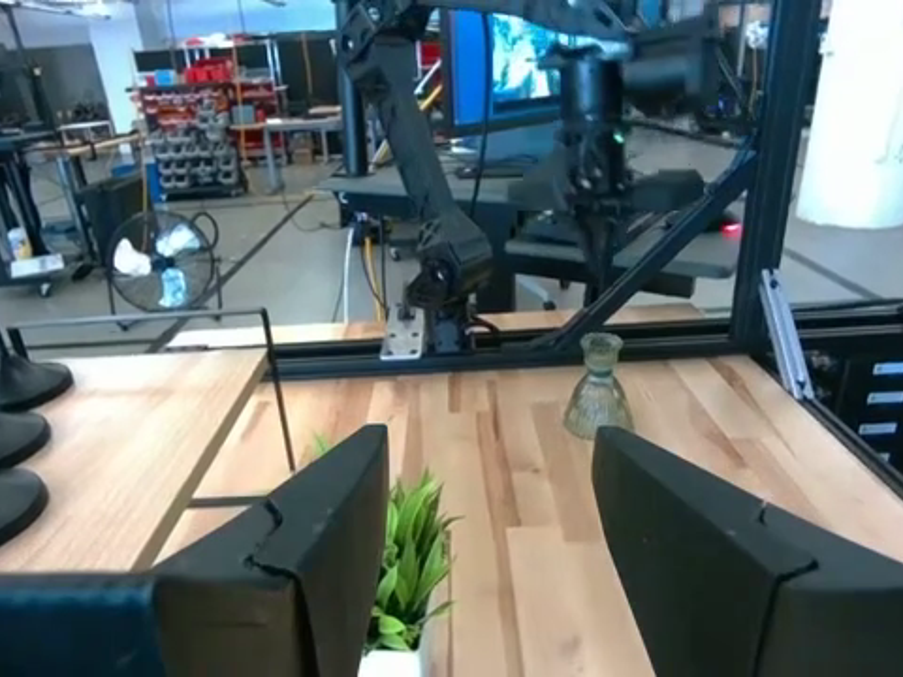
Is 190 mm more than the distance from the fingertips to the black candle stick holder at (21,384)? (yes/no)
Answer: No.
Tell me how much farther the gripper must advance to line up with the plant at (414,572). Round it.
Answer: The approach-axis offset between the TCP and the plant at (414,572) is 17 cm.
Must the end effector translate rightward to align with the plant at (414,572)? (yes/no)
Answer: No.
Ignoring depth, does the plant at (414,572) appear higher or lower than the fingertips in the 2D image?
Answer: In the 2D image, the plant at (414,572) appears lower than the fingertips.
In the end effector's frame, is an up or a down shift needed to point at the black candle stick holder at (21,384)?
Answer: For pointing at the black candle stick holder at (21,384), the required vertical shift in the gripper's frame is down.
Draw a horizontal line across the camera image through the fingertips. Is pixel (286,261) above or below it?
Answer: Pixel (286,261) appears above the fingertips in the camera image.
